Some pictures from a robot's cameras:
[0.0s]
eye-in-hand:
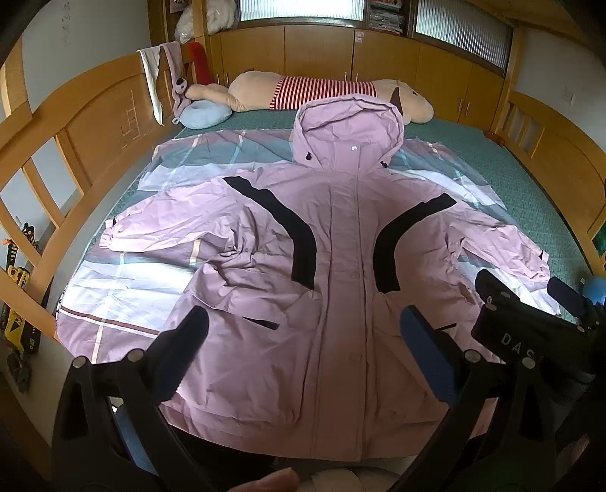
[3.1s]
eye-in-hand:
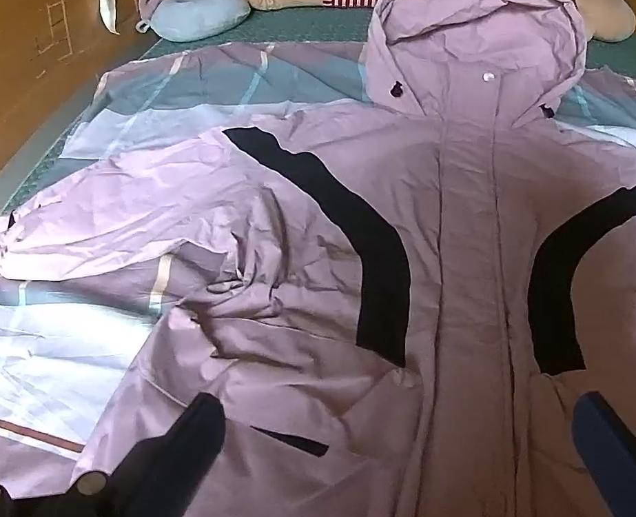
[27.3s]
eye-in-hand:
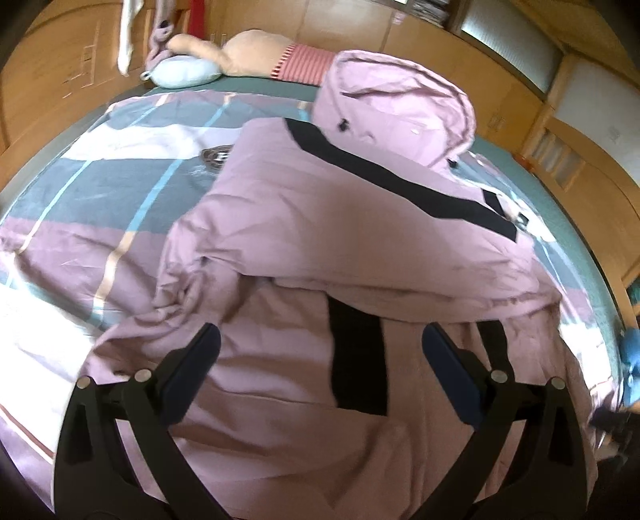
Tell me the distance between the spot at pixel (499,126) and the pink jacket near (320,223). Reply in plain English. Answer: That's roughly 1545 mm.
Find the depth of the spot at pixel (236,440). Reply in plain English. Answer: Depth: 109 mm.
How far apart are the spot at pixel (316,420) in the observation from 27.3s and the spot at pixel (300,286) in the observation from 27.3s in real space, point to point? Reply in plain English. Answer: Best guess: 101 mm.
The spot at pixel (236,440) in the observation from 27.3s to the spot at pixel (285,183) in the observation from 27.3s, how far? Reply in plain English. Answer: Roughly 196 mm in a straight line.
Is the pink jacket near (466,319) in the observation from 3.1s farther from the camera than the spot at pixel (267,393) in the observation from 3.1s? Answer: yep
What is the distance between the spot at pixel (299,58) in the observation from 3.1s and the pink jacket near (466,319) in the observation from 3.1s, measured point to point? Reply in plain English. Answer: Roughly 665 mm in a straight line.
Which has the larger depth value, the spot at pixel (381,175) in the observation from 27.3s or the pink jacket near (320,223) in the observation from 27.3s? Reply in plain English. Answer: I'd go with the spot at pixel (381,175) in the observation from 27.3s.
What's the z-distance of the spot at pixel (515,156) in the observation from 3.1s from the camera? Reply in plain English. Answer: The depth is 457 mm.
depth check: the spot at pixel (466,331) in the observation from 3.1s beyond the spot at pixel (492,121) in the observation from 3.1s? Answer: nope
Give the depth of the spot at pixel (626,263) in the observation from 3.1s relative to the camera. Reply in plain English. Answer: Looks like 343 mm.
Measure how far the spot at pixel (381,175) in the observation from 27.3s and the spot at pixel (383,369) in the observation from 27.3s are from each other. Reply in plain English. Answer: approx 200 mm
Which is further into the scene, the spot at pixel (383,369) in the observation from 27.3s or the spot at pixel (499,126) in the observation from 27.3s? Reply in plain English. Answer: The spot at pixel (499,126) in the observation from 27.3s is the farther one.
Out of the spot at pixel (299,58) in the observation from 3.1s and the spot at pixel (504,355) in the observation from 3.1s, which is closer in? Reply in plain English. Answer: It looks like the spot at pixel (504,355) in the observation from 3.1s is nearer.
